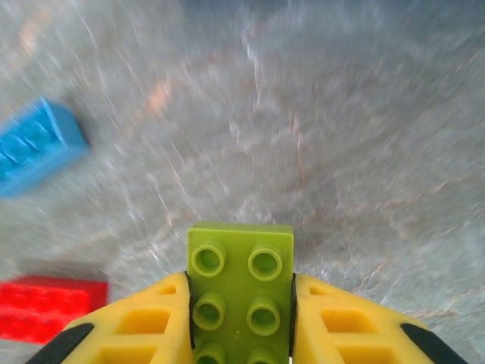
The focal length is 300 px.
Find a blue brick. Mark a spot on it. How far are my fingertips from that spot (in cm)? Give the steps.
Where the fingertips would meet: at (246, 291), depth ≈ 9.3 cm
Blue brick: at (42, 140), depth ≈ 16.9 cm
Forward = object depth - fingertip depth = 16.9 - 9.3 = 7.6 cm
Right of the fingertips ≈ -11.7 cm
Down from the fingertips ≈ -5.8 cm
Straight-line distance = √(forward² + right² + down²) = √(7.6² + (-11.7)² + (-5.8)²) = 15.1 cm
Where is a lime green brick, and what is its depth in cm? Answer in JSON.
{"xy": [239, 265], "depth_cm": 8.4}
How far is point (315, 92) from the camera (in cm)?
15.9
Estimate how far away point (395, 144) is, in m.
0.149
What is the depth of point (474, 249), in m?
0.138
